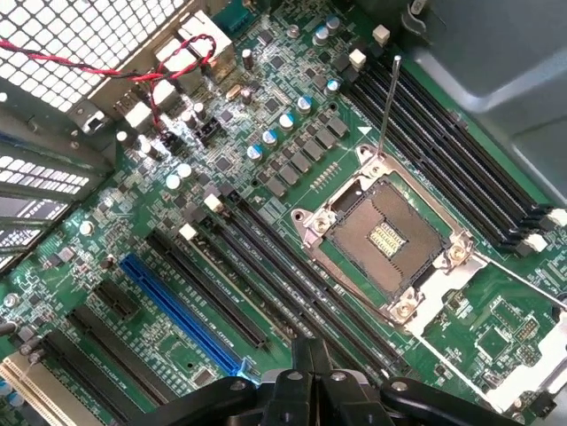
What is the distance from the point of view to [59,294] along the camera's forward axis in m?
0.203

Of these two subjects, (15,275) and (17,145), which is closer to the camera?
(17,145)

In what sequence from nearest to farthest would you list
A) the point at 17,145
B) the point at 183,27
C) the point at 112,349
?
the point at 17,145 → the point at 183,27 → the point at 112,349

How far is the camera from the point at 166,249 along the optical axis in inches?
7.76

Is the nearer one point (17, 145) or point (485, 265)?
point (17, 145)

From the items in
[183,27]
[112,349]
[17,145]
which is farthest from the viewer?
[112,349]

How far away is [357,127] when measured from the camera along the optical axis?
21.5cm

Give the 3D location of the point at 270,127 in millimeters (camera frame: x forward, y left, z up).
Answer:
(212, 7, 55)

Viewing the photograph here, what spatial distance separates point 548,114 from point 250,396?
0.631 feet

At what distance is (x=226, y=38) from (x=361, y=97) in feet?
0.278

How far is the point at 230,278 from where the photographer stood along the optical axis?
207 millimetres

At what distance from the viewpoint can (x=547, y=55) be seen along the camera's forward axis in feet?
0.499

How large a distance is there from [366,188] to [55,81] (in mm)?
167

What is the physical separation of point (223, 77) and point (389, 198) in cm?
12.5

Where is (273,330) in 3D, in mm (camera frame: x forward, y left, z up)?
(208, 6, -68)

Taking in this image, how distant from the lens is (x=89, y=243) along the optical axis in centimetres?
20.5

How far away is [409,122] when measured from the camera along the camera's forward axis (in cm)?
21.1

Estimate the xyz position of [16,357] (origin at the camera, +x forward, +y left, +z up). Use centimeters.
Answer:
(18.9, 14.6, -7.7)

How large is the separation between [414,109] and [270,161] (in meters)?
0.093

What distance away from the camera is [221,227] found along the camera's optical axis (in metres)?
0.204

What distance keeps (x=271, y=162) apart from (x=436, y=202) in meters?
0.105

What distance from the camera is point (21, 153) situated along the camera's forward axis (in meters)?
0.135
